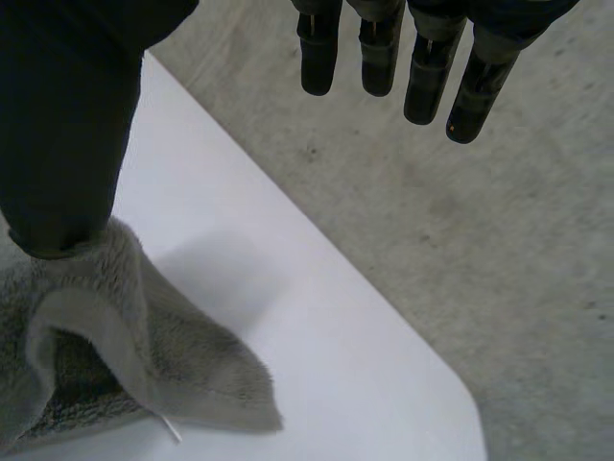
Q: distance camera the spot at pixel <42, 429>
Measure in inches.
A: Depth: 7.1 in.
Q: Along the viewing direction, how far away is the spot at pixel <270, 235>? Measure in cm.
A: About 45.7 cm from the camera.
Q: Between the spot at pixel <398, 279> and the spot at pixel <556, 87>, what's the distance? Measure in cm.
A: Around 31.6 cm, point to point.
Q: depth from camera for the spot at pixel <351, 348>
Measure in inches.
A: 16.3 in or so.
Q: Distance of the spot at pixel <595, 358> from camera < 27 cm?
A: Nope.
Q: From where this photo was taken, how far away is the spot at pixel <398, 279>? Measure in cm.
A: It's 56.7 cm away.
